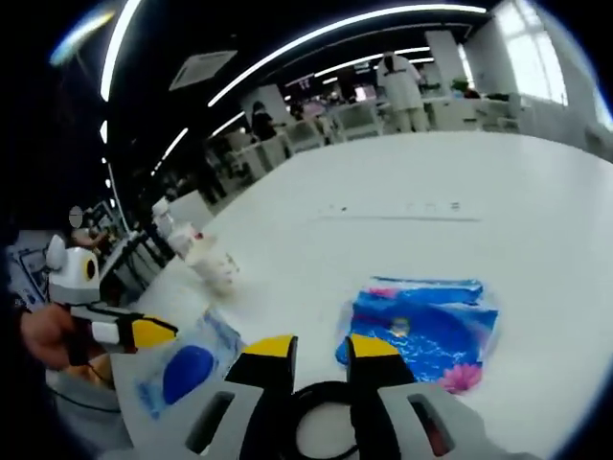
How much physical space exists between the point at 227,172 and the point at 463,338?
4754 millimetres

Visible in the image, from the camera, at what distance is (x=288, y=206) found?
0.474 metres

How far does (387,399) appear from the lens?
0.050m

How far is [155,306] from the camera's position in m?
0.354

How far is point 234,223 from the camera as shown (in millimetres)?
530

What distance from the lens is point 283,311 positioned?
234mm

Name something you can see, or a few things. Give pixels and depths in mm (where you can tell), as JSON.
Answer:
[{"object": "blue snack bag", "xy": [426, 331], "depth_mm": 137}, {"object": "coiled black cable", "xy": [321, 422]}]

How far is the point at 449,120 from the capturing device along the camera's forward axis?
1843 millimetres

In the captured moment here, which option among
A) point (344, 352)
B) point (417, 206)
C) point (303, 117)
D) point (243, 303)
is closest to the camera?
point (344, 352)

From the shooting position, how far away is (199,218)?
1.708 m

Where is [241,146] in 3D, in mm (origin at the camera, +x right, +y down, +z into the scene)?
(-1652, -2109, 3986)

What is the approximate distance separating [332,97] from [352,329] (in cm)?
326.8

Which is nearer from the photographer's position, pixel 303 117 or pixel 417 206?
pixel 417 206

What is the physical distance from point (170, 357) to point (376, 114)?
8.740 feet

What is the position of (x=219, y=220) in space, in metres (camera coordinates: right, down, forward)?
(-0.314, -0.064, 0.612)

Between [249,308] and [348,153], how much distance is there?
0.605 meters

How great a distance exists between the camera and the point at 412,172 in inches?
15.56
